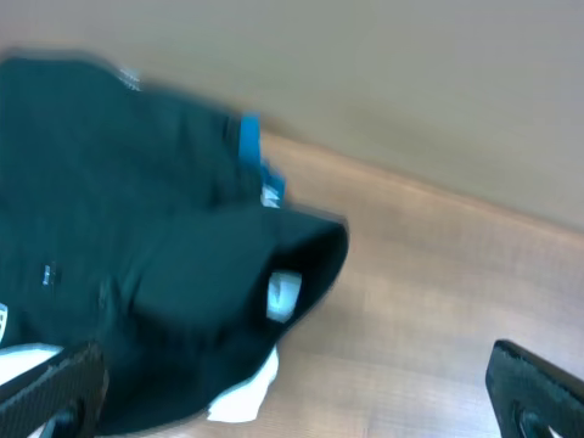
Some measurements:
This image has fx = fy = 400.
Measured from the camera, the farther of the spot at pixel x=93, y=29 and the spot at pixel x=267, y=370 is the spot at pixel x=93, y=29.
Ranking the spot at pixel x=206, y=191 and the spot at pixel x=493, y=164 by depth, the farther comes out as the spot at pixel x=493, y=164.
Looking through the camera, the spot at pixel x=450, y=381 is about 39.7 centimeters away.
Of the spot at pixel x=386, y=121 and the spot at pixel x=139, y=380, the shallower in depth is the spot at pixel x=139, y=380.
